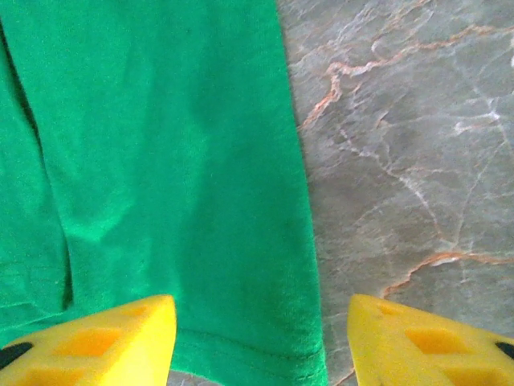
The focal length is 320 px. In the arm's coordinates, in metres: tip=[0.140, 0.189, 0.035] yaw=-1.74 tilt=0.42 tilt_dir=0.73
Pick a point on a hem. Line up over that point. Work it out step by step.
Hem: pixel (269, 367)
Spot straight below the gripper: (282, 275)
Error right in the picture ≈ -0.004 m
Error up in the picture ≈ -0.039 m
Picture right, in the arm's axes = (cos(yaw), sin(yaw)) = (cos(-1.74), sin(-1.74)) = (-0.168, -0.986)
Picture up, in the arm's axes = (-sin(yaw), cos(yaw)) = (0.986, -0.168)
Move = error right × picture right + error up × picture up = -0.004 × (-0.168, -0.986) + (-0.039) × (0.986, -0.168) = (-0.038, 0.010) m
New position = tip + move = (0.140, 0.189) + (-0.038, 0.010) = (0.102, 0.199) m
Length of the move = √((-0.038)² + 0.010²) = 0.039 m
Lined up to begin with (within 0.02 m)? 0.039 ≥ 0.02, so no
